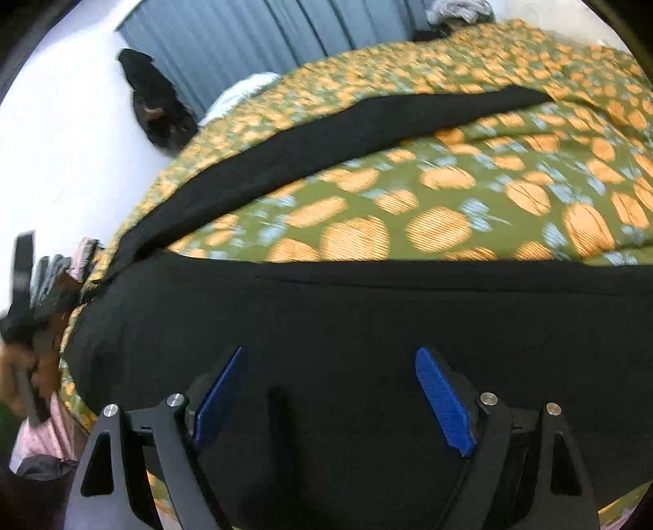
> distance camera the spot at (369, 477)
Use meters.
0.094
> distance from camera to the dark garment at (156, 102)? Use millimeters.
1381
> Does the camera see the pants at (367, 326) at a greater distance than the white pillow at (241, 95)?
no
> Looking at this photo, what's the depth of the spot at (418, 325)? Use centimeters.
13.4
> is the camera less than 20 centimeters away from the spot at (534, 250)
yes
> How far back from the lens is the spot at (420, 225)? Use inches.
6.8
